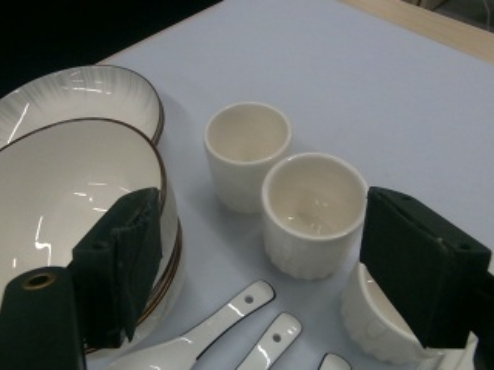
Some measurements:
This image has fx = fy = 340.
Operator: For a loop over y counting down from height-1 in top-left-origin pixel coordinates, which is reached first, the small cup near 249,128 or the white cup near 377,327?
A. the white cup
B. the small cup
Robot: A
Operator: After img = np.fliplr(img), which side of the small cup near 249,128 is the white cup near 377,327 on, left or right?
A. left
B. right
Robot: A
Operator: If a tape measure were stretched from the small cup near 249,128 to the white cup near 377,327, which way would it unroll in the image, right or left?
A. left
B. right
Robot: B
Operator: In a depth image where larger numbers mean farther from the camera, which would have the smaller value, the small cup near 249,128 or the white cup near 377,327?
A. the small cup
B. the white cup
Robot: B
